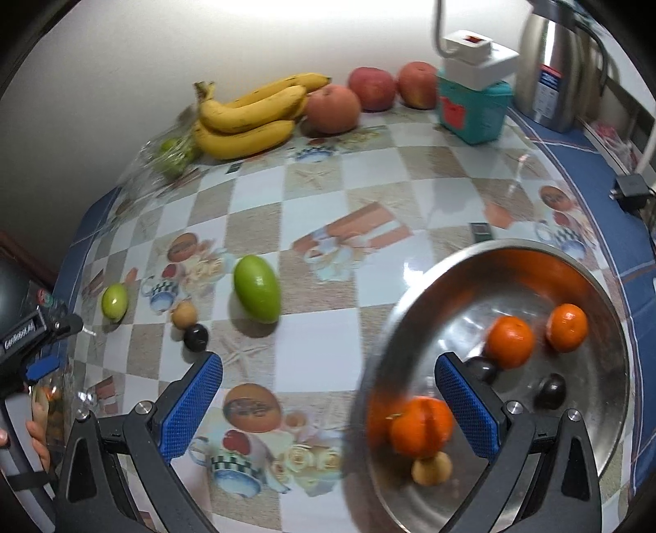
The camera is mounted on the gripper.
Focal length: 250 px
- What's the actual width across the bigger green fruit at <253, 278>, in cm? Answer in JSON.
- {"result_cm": 3.3}
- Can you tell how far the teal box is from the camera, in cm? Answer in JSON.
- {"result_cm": 20.3}
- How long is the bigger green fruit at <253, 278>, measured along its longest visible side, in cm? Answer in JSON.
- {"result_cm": 5.5}
